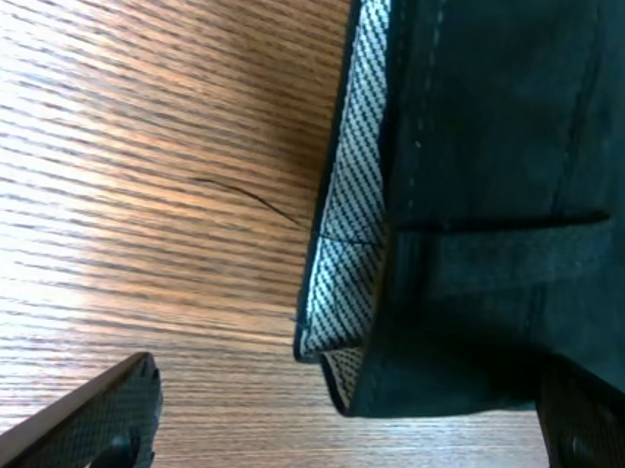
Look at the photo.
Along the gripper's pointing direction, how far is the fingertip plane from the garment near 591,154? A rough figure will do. About 4 cm, forward only.
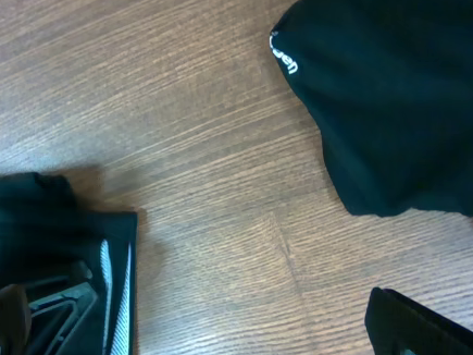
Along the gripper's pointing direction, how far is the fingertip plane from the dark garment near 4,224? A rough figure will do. About 13 cm, forward only.
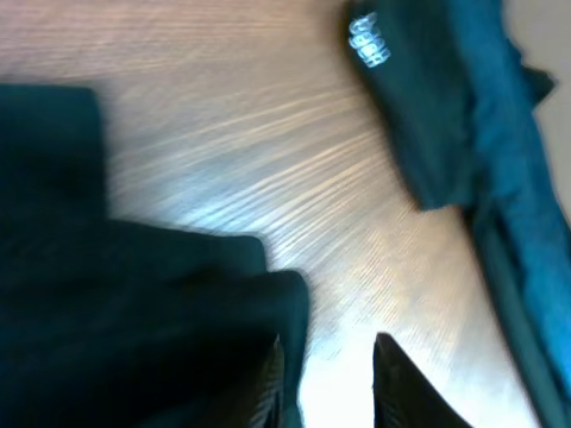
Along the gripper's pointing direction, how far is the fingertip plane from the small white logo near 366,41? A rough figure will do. About 16 cm, forward only.
